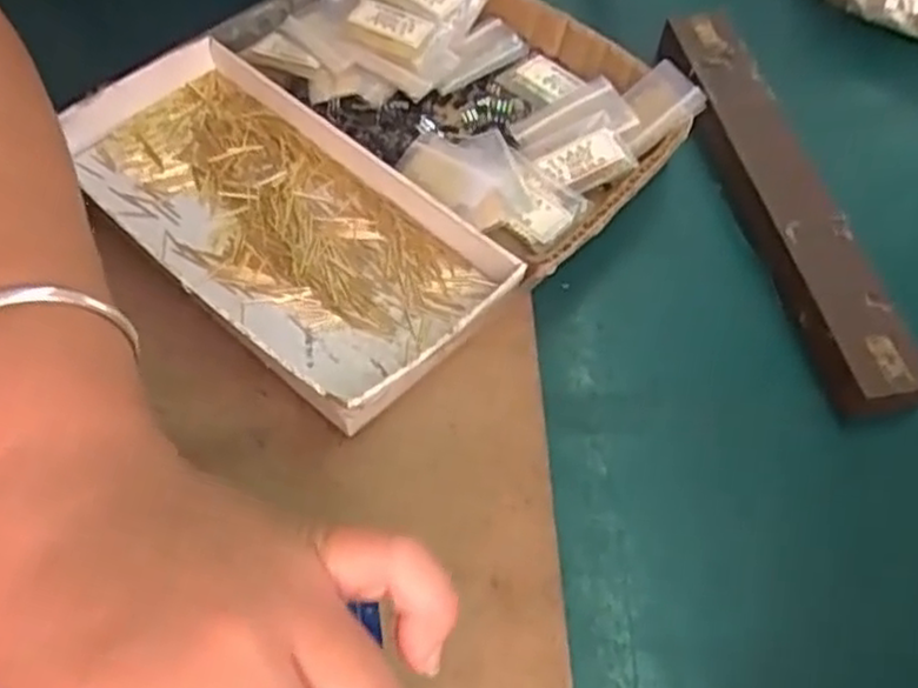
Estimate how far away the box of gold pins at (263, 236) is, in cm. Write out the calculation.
Edge pixels: (125, 76), (445, 357)
Real span ≈ 16.9 cm
Span in pixels = √((445 − 125)² + (357 − 76)²) = 426 px
Focal length ≈ 830 px
Distance from the camera = focal length × real span ÷ span in pixels = 830 × 16.9 ÷ 426 = 32.9 cm
